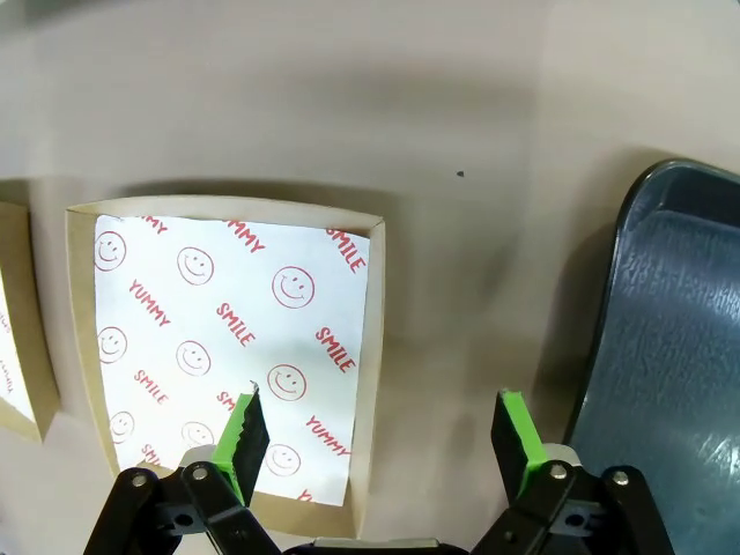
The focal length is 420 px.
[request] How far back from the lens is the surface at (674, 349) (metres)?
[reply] 0.155 m
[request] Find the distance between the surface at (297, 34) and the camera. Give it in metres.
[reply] 0.143 m
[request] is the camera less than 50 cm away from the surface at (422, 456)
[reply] yes
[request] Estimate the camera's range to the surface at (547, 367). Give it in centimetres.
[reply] 16.9 cm
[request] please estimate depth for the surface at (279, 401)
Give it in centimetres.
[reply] 18.3 cm
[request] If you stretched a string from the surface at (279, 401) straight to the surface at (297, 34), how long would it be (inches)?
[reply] 6.2 in
